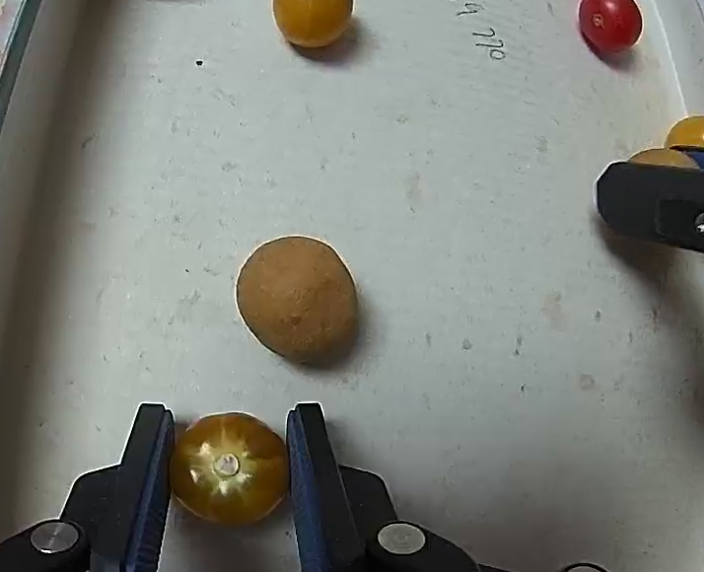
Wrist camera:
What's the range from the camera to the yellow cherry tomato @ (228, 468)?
~10.9 cm
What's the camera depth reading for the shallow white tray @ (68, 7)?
~12.9 cm
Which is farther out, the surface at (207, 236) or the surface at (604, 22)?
the surface at (604, 22)
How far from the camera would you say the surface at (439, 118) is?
~16.2 cm
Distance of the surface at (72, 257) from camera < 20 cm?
yes
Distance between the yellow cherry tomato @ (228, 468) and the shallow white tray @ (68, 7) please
~11.7 cm
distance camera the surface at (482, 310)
~15.1 cm
